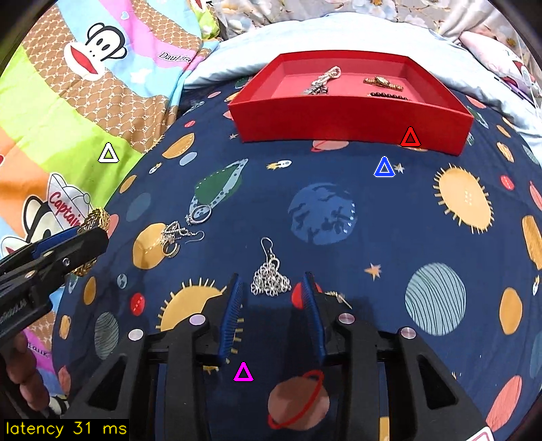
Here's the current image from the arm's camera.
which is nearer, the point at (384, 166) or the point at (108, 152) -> The nearer one is the point at (384, 166).
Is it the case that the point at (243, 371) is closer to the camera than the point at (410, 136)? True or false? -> True
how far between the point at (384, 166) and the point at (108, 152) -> approx 0.434 m
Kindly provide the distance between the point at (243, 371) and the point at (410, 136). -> 0.229 m
